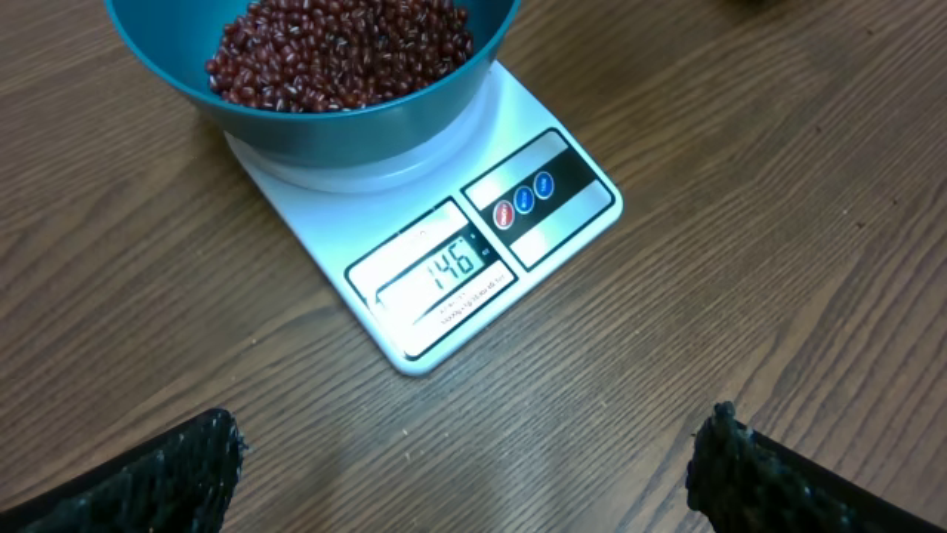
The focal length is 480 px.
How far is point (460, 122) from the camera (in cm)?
24.2
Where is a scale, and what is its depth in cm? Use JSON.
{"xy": [438, 228], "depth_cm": 24.3}
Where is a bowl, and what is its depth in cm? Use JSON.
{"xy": [169, 28], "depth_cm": 20.7}
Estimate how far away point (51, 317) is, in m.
0.23
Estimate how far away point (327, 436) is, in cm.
22.3
